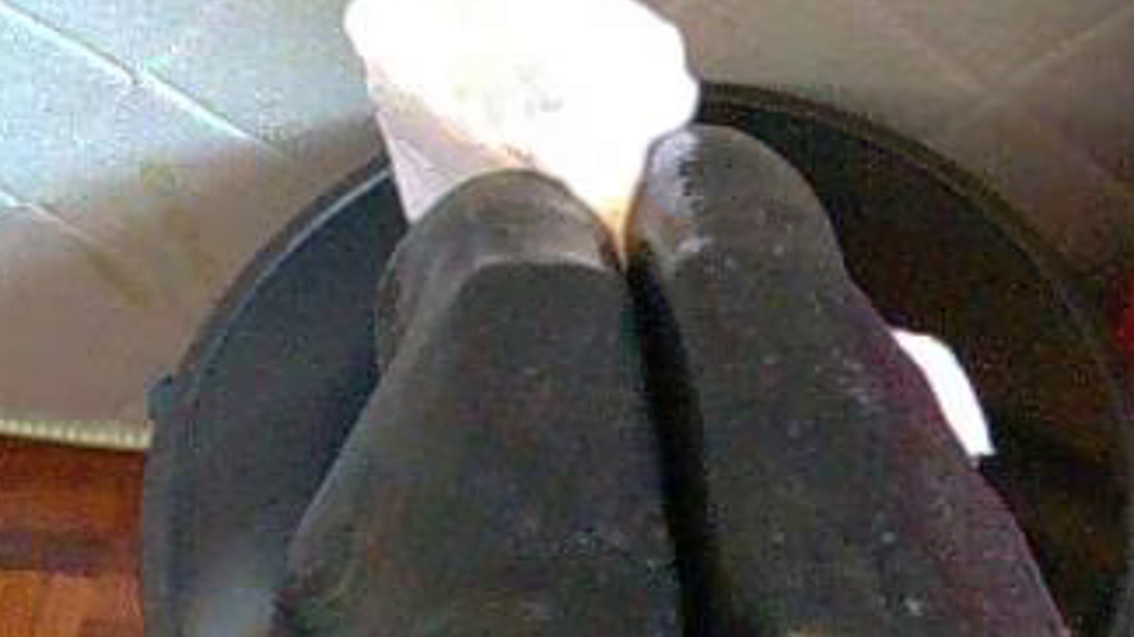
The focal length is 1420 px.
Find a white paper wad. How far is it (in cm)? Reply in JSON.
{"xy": [516, 75], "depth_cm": 10.4}
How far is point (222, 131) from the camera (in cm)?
53.8
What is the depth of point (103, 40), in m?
0.503
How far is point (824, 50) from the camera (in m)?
0.469
